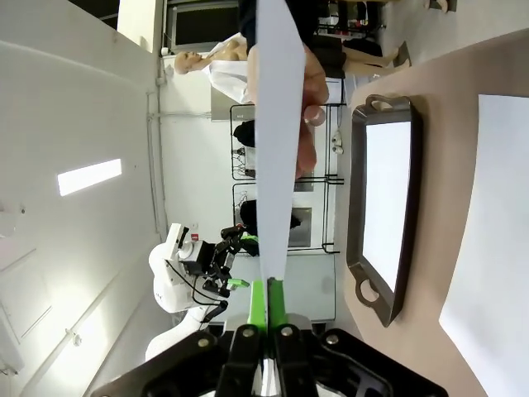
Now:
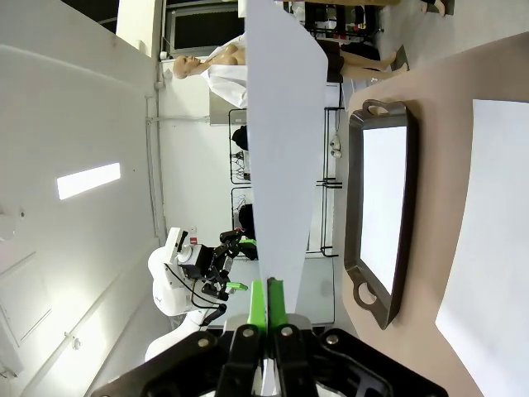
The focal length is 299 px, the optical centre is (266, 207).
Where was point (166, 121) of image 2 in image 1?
[167, 117]
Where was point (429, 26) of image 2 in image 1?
[431, 23]
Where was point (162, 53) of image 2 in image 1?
[163, 49]
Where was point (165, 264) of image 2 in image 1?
[166, 260]
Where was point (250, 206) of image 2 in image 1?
[252, 202]
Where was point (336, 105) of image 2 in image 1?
[338, 101]
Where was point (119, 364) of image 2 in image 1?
[119, 363]
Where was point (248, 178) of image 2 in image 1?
[250, 174]
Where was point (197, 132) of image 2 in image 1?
[198, 128]
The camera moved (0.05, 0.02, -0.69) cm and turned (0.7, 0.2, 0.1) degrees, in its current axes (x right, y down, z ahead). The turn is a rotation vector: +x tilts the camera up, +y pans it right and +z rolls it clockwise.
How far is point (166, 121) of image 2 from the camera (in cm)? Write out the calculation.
Match in image 1: (167, 117)
Lens distortion: too large to triangulate
Depth ≈ 411.6 cm
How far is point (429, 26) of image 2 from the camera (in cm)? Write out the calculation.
Match in image 1: (431, 23)
Lens distortion: too large to triangulate
Depth ≈ 143.2 cm
